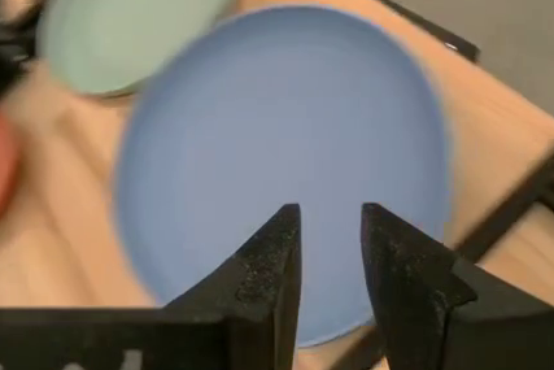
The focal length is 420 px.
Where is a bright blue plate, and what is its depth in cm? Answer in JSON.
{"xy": [274, 157], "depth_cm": 28.5}
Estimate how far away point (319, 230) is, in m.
0.260
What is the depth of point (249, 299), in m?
0.061
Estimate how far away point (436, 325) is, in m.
0.065
